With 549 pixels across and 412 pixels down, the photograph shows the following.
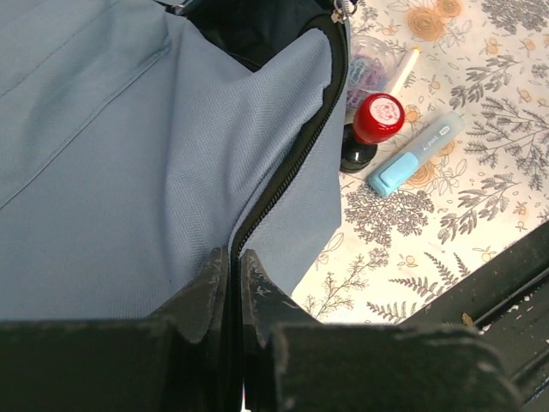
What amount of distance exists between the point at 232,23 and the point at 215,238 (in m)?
0.19

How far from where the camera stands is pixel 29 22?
0.20 m

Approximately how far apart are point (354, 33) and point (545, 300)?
31.2 centimetres

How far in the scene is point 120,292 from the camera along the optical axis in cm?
19.6

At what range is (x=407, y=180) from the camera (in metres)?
0.36

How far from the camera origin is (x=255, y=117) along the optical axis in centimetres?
15.6

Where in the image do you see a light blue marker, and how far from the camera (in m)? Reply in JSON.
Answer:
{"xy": [417, 155], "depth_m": 0.349}

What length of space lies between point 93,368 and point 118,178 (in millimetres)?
203

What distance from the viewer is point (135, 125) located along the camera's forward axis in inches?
8.90

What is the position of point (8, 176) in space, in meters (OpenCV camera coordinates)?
(-0.161, -0.018, 0.208)

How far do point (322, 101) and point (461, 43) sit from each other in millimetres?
344

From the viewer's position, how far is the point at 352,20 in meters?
0.40

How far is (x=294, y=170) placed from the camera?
147mm

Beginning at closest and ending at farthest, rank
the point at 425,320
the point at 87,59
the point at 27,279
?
1. the point at 27,279
2. the point at 87,59
3. the point at 425,320

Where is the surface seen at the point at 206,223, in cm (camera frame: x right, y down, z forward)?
(-2.8, 0.7, 15.0)

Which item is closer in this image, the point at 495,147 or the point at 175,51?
the point at 175,51

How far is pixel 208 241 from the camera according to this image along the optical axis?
14.8 cm

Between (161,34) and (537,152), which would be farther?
(537,152)

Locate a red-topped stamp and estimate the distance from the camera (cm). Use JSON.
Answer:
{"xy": [377, 115], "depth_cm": 28.0}
